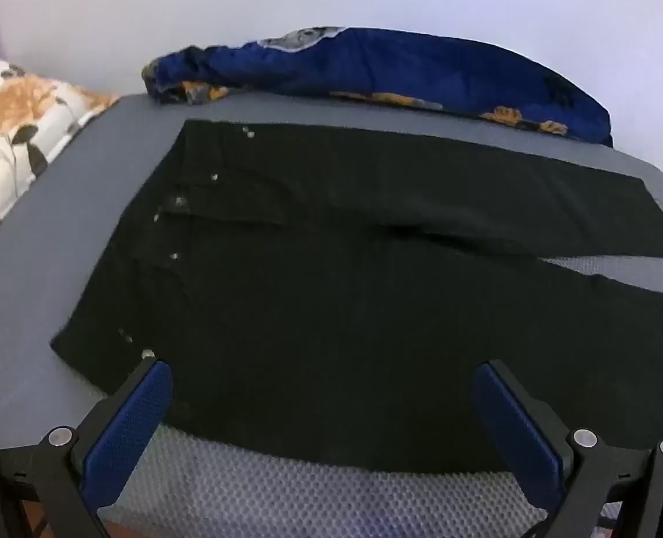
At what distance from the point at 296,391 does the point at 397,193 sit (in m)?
0.225

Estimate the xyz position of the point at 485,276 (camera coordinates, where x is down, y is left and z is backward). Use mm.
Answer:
(7, -141, -305)

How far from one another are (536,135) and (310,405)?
542 millimetres

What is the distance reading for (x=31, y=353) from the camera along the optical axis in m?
0.233

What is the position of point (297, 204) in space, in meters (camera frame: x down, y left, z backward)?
(-0.062, 0.033, -0.337)

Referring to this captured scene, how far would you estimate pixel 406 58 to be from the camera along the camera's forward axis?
0.442 m

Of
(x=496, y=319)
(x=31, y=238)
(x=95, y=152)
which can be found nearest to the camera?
(x=496, y=319)

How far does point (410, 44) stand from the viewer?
43.9cm

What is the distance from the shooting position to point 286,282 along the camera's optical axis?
11.33 inches

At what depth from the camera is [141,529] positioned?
16.4cm

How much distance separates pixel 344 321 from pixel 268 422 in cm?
9.6

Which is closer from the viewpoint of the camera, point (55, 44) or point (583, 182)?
point (583, 182)

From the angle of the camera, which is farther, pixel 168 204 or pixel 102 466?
pixel 168 204

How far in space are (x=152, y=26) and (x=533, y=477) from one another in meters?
0.766

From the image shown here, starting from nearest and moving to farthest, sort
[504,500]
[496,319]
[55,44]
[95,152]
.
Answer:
[504,500] < [496,319] < [95,152] < [55,44]

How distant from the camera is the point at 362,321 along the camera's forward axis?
272 mm

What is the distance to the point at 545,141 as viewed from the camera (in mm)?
486

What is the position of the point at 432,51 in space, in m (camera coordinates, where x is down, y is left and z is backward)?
(-0.317, -0.151, -0.439)

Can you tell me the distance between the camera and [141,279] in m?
0.278

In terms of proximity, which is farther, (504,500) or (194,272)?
(194,272)

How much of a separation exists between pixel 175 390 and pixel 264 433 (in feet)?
0.232

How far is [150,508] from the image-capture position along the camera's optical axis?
175 millimetres

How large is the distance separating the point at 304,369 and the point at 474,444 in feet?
0.438
